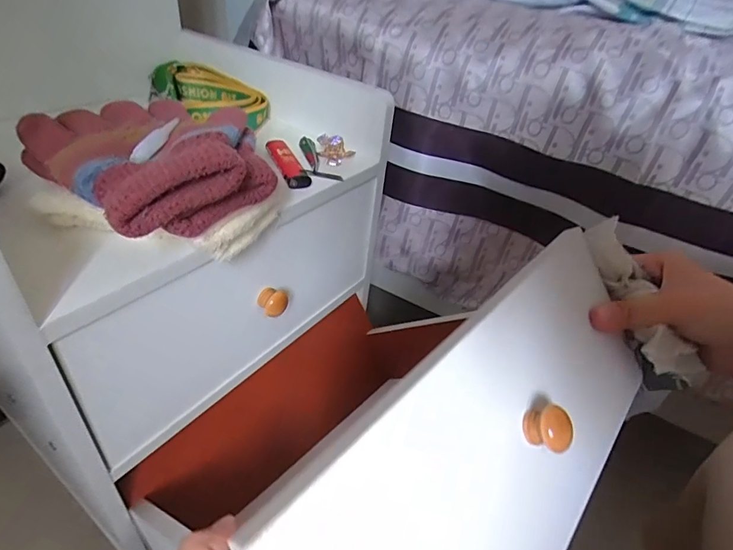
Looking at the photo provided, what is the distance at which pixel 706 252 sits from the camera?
1.325ft

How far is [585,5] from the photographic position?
1.746ft

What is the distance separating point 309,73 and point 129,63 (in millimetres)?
212

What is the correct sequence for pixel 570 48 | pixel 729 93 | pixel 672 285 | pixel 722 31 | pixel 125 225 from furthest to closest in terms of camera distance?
pixel 722 31 → pixel 570 48 → pixel 729 93 → pixel 672 285 → pixel 125 225

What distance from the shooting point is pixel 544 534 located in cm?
22.5

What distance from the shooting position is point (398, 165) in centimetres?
49.5

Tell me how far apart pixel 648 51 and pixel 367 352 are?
0.434 meters

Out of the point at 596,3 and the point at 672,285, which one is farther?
the point at 596,3

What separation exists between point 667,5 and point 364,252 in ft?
1.551

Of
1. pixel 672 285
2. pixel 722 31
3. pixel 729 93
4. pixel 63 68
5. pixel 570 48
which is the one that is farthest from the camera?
pixel 722 31

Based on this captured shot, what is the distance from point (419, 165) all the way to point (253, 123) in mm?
178

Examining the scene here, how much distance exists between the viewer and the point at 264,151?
1.322ft

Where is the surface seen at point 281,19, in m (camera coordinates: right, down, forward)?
(-0.099, -0.299, 0.517)

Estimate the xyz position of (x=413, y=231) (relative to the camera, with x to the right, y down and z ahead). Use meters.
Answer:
(0.056, -0.052, 0.527)

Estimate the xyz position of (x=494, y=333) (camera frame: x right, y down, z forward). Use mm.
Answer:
(67, 30, 232)

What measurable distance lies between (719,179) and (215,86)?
1.582 ft

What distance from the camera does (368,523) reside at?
16.7cm

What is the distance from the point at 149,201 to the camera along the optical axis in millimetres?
216

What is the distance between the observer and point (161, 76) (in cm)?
47.8

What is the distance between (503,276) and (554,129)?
17.3 centimetres

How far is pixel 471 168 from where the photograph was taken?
0.475m

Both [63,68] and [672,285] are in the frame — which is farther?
[63,68]

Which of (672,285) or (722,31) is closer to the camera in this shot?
(672,285)
